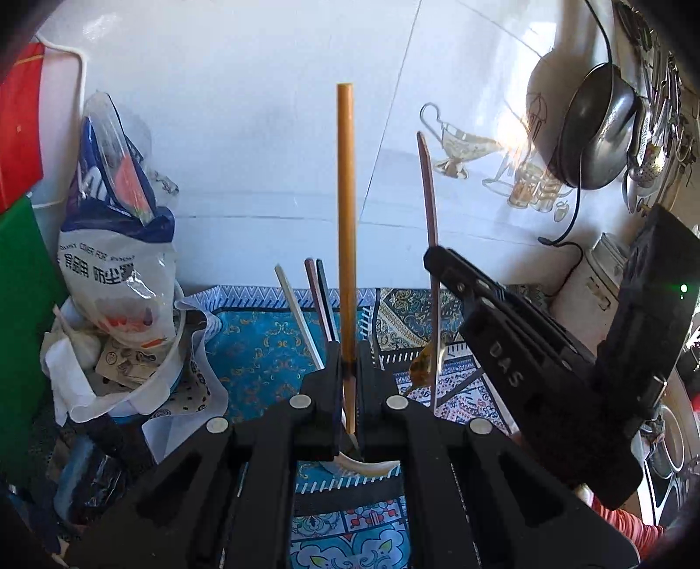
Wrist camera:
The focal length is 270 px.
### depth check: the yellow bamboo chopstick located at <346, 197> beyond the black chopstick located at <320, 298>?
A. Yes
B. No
B

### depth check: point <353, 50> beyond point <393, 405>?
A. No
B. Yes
B

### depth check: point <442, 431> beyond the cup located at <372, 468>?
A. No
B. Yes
A

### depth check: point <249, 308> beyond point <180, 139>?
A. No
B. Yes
B

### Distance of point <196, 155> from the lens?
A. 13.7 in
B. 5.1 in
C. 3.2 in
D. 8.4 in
D

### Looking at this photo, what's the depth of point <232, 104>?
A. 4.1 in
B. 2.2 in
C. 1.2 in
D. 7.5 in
D

